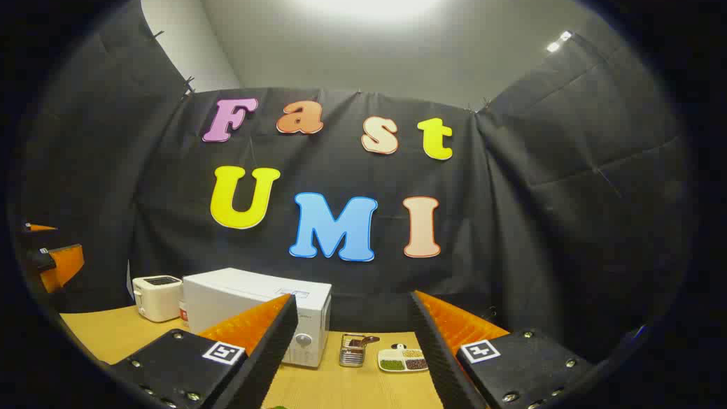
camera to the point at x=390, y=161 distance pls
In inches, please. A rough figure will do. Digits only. 41
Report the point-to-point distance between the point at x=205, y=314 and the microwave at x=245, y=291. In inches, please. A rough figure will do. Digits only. 6
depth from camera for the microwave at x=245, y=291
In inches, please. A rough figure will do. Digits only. 20
